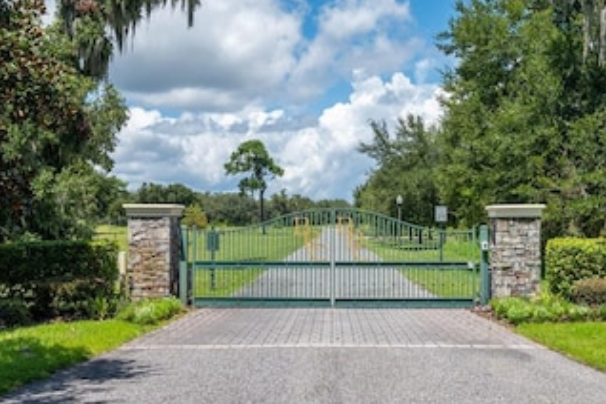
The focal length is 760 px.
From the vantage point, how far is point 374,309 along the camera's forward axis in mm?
13691

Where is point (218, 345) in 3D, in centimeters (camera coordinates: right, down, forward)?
(-108, 185, 979)

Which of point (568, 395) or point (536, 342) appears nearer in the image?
point (568, 395)

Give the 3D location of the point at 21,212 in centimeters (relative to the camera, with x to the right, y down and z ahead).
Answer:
(-460, 18, 1268)

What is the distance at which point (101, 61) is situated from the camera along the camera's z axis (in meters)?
21.1

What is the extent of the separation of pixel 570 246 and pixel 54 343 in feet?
28.2

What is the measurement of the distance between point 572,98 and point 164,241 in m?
15.4

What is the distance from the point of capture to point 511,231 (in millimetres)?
13228

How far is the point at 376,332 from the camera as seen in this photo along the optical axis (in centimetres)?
1087

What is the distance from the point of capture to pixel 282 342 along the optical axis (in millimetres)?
9948

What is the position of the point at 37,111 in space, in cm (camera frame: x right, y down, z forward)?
(-408, -139, 1194)

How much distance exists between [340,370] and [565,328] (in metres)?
4.46

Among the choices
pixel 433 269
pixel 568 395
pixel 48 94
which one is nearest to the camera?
pixel 568 395

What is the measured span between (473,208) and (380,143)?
20350 mm

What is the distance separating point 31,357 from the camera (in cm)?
866

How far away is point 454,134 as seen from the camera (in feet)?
93.2

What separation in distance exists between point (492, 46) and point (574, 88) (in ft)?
11.9

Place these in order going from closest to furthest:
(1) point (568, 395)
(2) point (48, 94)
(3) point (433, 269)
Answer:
(1) point (568, 395)
(2) point (48, 94)
(3) point (433, 269)

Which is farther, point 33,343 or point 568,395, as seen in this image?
point 33,343

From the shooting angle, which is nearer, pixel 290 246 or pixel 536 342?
pixel 536 342

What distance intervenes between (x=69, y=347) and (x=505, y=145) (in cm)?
1547

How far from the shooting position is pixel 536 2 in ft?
92.7

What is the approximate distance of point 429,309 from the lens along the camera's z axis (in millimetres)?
13580
